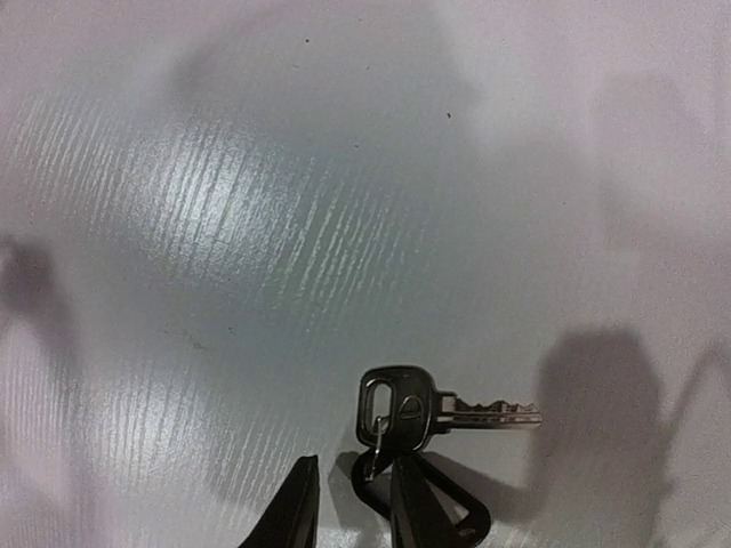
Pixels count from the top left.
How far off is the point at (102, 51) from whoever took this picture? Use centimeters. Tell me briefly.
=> Roughly 11.9 centimeters.
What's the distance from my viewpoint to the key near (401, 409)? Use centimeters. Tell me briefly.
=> Somewhere near 9.9 centimeters.
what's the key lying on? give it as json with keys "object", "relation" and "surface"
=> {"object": "key", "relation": "on", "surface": "shiny pale grey surface"}
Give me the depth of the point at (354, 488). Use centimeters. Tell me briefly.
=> About 9.9 centimeters from the camera.
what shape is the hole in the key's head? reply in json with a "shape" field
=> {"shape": "rounded rectangle"}
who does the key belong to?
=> can't tell who owns it just from the photo.
